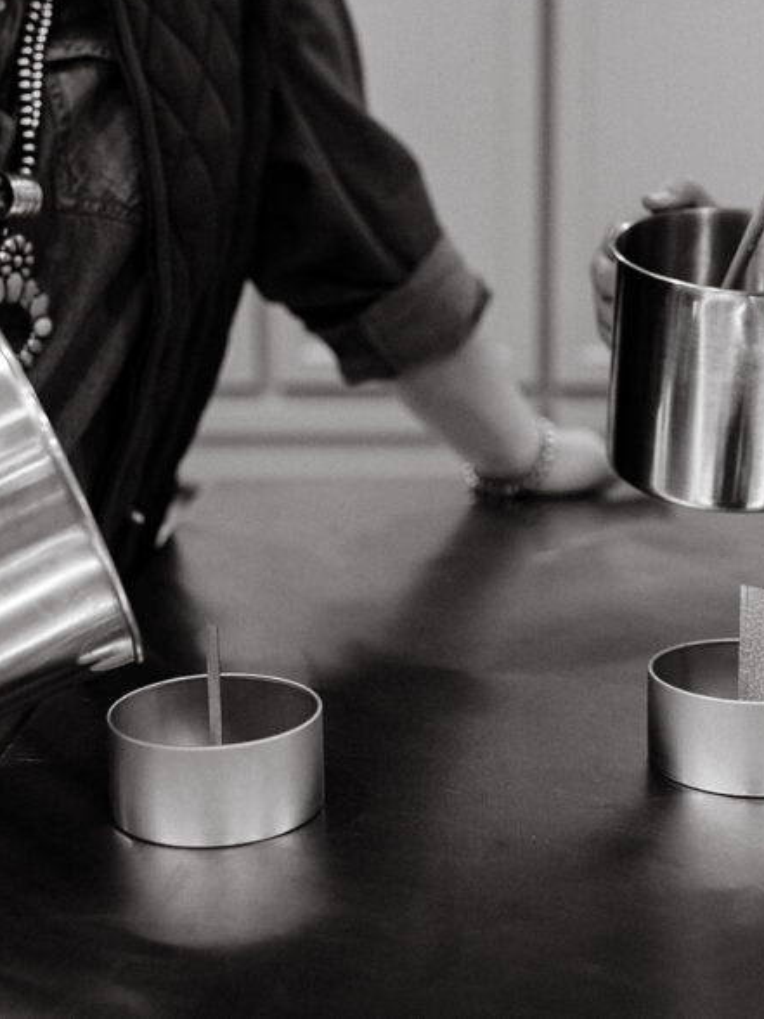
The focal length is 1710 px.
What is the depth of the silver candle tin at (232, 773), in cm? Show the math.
Edges: (109, 761), (325, 761)
Physical span ≈ 8.1 cm
Apparent span = 325 - 109 = 216 px
Distance = focal length × physical span / apparent span = 1710 × 8.1 / 216 = 64.1 cm
